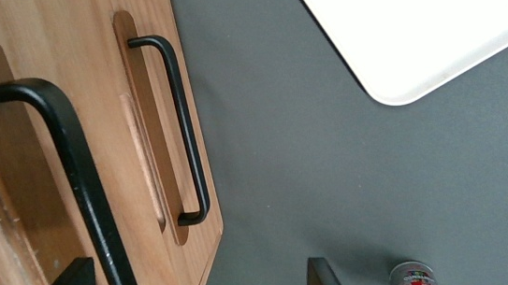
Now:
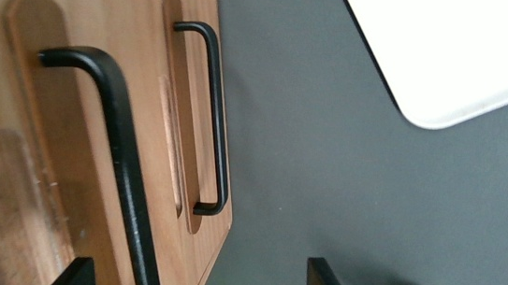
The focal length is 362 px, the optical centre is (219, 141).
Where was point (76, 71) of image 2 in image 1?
[22, 104]
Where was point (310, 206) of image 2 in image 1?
[296, 199]
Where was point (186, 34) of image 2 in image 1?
[143, 49]
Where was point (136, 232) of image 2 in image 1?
[107, 254]
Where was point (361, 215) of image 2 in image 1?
[347, 200]
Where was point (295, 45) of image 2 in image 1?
[255, 44]
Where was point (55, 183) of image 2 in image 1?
[18, 219]
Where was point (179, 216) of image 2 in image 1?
[163, 230]
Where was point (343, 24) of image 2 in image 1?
[299, 17]
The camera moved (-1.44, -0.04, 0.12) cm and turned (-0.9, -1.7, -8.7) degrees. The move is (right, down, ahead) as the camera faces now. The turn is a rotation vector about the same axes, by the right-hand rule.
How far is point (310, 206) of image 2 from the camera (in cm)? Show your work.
Match in image 1: (296, 199)
Lens distortion: small
Without the rotation = (296, 199) rotated by (0.9, 1.7, 8.7) degrees = (298, 205)
Disparity in x = 298 − 310 = -12 px
Pixels from centre = 298 − 219 = 79 px
Depth = (focal length × move right − pixels from centre × move ahead) / disparity = (362 × (-1.44) − 79 × 0.12) / (-12) = (-521.28 − 9.48) / (-12) = -530.76 / (-12) = 44.2 cm
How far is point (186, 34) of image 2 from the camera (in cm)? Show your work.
Match in image 1: (143, 49)
Lens distortion: small
Without the rotation = (143, 49) rotated by (0.9, 1.7, 8.7) degrees = (169, 34)
Disparity in x = 169 − 186 = -17 px
Pixels from centre = 169 − 219 = -50 px
Depth = (focal length × move right − pixels from centre × move ahead) / disparity = (362 × (-1.44) − (-50) × 0.12) / (-17) = (-521.28 − (-6)) / (-17) = -515.28 / (-17) = 30.3 cm
